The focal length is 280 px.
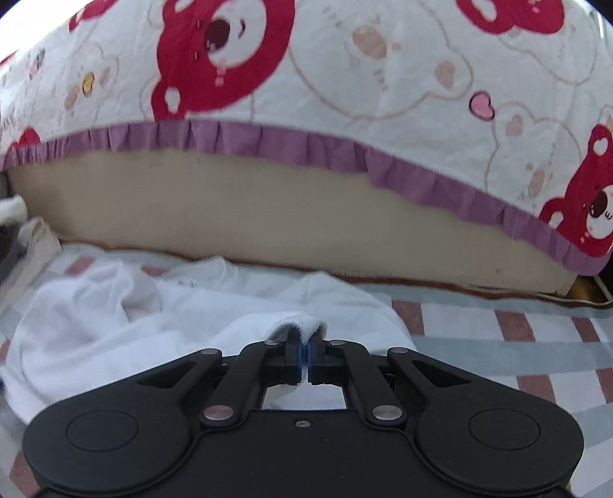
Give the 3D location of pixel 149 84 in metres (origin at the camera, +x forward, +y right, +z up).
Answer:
(0.305, -0.211, 0.255)

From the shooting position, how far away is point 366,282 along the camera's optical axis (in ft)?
1.374

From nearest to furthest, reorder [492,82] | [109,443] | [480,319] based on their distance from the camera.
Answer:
1. [109,443]
2. [492,82]
3. [480,319]

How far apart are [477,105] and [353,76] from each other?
0.496 feet

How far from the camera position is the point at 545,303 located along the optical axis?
0.371m

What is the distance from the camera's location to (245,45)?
26.6cm

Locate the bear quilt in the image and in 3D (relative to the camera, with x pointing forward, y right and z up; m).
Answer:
(383, 76), at (0.260, 0.093, 0.210)

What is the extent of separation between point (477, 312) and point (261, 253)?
1.117ft

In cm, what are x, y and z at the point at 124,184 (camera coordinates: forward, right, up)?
(41.1, -29.9, 13.8)

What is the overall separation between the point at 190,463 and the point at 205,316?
0.967ft

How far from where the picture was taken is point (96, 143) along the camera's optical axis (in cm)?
36.8

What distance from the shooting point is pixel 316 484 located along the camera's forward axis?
3.8 cm

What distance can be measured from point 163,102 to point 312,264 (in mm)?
325

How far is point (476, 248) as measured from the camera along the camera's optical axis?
0.363 meters

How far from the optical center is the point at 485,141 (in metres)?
0.269

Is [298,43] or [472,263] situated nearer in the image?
[298,43]

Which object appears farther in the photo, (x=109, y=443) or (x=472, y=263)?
(x=472, y=263)

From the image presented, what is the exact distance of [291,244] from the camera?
41.7cm
